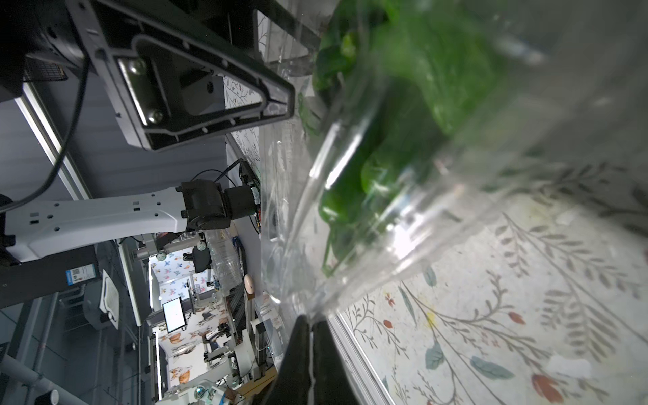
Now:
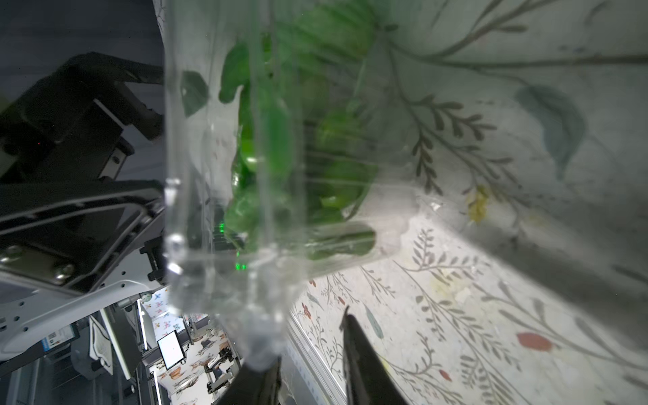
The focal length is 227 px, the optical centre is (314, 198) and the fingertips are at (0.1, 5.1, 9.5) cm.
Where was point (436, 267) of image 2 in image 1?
[538, 187]
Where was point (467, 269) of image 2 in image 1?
[585, 180]
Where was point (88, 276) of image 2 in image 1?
[168, 135]
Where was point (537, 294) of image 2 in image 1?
out of view
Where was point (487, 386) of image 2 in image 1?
[579, 323]
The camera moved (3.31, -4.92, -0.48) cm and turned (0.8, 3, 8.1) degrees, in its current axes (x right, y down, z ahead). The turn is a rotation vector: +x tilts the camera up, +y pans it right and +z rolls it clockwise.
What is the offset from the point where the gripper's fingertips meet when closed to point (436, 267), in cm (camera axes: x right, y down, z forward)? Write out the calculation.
In image 1: (538, 187)
Lens distortion: small
Without the rotation = (538, 187) rotated by (-0.8, -3, -8.1) degrees = (512, 162)
Shift in y = 162 - 267 = -105 px
Pixels from centre = 162 - 198 = -36 px
Depth = (focal length × move down - pixels from centre × move ahead) / shift = (227 × (-4.92) - (-36) × (-0.48)) / (-105) = (-1116.84 - 17.28) / (-105) = -1134.12 / (-105) = 10.8 cm
Right of the camera ≈ 5.8 cm
Down from the camera ≈ 3.1 cm
Offset = (right, down, depth) - fingertips = (5.8, 3.1, 10.8) - (0.1, 5.1, 9.5) = (5.7, -2.0, 1.3) cm
Would the fingertips close on that exact spot? no
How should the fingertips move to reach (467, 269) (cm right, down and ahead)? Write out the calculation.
In image 1: (585, 180)
Lens distortion: small
Without the rotation = (585, 180) rotated by (-0.8, -3, -8.1) degrees = (553, 149)
Shift in y = 149 - 269 = -120 px
Pixels from centre = 149 - 198 = -49 px
Depth = (focal length × move down - pixels from centre × move ahead) / shift = (227 × (-4.92) - (-49) × (-0.48)) / (-120) = (-1116.84 - 23.52) / (-120) = -1140.36 / (-120) = 9.5 cm
Right of the camera ≈ 6.4 cm
Down from the camera ≈ 2.8 cm
Offset = (right, down, depth) - fingertips = (6.4, 2.8, 9.5) - (0.1, 5.1, 9.5) = (6.3, -2.3, 0.0) cm
Would the fingertips close on that exact spot? no
